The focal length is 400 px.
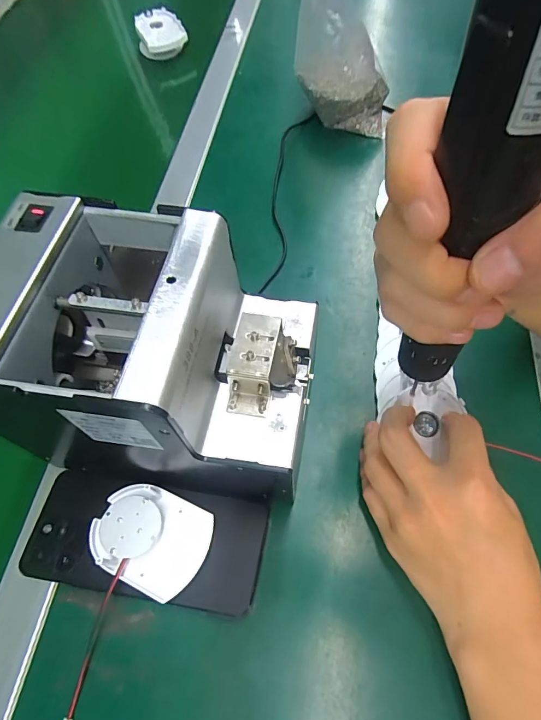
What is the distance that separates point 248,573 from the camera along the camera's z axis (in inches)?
9.86

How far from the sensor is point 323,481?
28.7cm

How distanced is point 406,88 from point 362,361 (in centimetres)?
45.9

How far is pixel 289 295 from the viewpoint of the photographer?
1.246 ft

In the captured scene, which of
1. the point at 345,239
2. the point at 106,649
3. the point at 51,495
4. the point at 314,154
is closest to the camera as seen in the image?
the point at 106,649

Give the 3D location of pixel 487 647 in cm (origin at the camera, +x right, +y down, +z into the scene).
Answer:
(11.5, 15.2, 18.5)

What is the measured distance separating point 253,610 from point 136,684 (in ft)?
0.269

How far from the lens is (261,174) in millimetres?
491

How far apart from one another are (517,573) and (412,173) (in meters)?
0.201

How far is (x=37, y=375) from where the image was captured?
0.724ft

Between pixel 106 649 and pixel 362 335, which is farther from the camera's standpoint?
pixel 362 335

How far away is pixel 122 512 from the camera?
0.260 meters

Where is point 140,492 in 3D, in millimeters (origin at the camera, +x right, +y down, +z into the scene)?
(-87, 91, 269)

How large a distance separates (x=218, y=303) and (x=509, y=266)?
183 millimetres

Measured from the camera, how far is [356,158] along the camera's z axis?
50.5cm

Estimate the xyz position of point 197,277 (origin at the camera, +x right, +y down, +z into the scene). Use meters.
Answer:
(-0.035, -0.040, 0.209)

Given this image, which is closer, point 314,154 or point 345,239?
point 345,239

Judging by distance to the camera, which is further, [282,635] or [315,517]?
[315,517]

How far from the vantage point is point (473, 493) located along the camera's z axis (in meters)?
0.203

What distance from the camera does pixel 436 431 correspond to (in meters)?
0.269

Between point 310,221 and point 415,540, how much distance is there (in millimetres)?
331

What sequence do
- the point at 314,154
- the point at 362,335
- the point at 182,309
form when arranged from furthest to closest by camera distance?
1. the point at 314,154
2. the point at 362,335
3. the point at 182,309

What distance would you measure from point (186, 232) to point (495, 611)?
0.849 feet
